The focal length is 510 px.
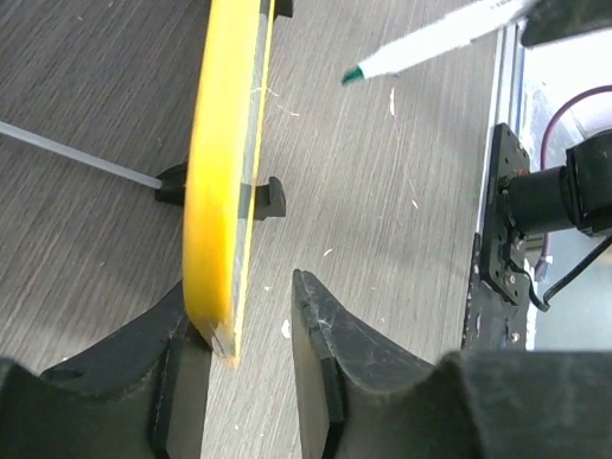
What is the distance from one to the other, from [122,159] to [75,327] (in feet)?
0.275

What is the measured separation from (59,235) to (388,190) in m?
0.264

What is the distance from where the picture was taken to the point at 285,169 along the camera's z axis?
0.330m

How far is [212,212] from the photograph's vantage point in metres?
0.078

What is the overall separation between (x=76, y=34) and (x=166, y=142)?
68 mm

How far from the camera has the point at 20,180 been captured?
0.684ft

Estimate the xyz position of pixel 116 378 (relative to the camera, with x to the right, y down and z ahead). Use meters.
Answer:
(-0.025, 0.020, 0.067)

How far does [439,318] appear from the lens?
432 millimetres

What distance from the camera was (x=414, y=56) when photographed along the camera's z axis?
0.500 feet

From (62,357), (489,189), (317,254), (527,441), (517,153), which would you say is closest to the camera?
(527,441)

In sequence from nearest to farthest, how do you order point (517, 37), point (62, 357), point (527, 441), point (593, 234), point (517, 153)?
point (527, 441) → point (62, 357) → point (593, 234) → point (517, 153) → point (517, 37)

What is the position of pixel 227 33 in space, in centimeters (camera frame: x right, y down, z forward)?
(-1.3, -3.1, 8.1)

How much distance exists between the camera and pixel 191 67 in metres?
0.288

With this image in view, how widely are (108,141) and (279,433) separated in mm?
182

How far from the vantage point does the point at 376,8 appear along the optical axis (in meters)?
0.453

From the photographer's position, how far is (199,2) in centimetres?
30.2

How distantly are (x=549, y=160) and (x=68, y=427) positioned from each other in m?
0.739

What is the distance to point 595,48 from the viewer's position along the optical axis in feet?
2.399

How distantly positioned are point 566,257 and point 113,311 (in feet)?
1.989

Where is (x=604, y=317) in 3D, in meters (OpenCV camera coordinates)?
(0.407, 0.120, 0.740)

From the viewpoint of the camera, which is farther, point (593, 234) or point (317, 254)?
point (593, 234)

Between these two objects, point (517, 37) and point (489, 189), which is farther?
point (517, 37)

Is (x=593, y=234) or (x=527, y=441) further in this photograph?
(x=593, y=234)
